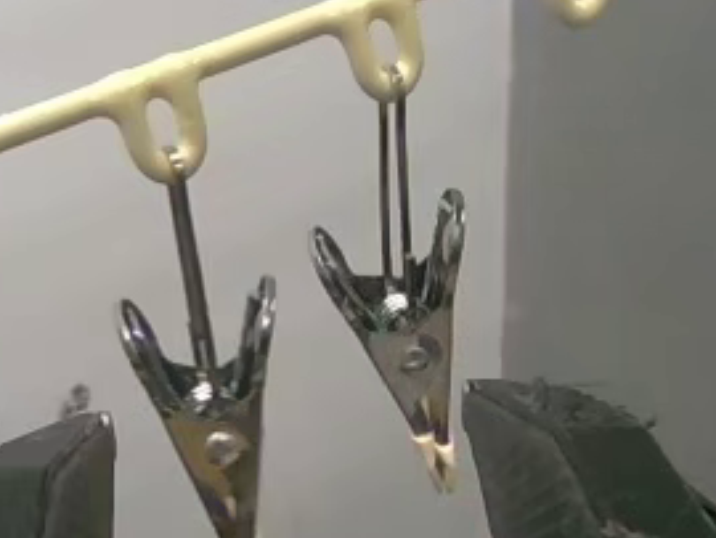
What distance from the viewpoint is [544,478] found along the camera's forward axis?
0.086 m

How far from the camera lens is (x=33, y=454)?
86 millimetres

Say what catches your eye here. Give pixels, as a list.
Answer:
- clips [412, 314]

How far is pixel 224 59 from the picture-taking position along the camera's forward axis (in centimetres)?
17.4

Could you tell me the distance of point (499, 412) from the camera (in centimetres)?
9.8

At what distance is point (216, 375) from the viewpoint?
0.169 meters

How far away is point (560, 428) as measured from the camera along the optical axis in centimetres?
8.7

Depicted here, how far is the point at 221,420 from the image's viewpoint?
0.556 ft
